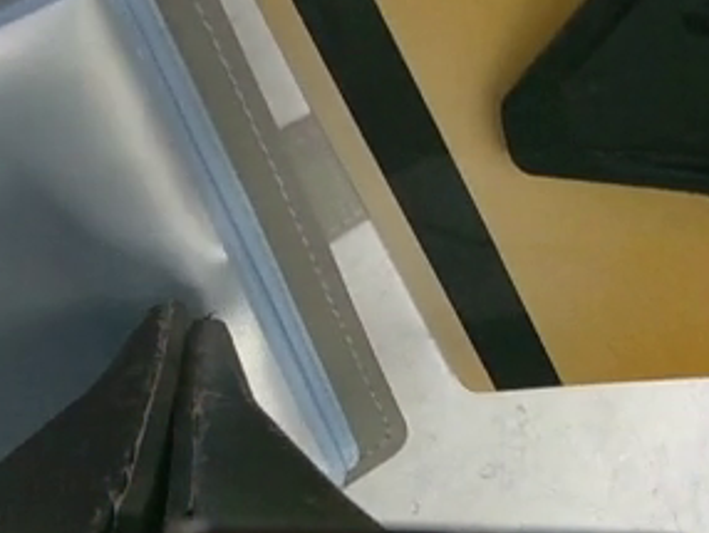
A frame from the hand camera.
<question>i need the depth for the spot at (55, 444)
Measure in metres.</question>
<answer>0.090 metres.</answer>
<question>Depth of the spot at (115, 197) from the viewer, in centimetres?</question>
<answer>14.3 centimetres.</answer>
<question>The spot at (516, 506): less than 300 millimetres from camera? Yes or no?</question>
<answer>Yes.</answer>
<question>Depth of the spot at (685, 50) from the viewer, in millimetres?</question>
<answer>121 millimetres.</answer>
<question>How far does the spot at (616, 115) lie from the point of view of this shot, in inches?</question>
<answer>5.2 inches.</answer>
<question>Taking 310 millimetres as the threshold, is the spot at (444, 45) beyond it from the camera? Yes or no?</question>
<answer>No.</answer>
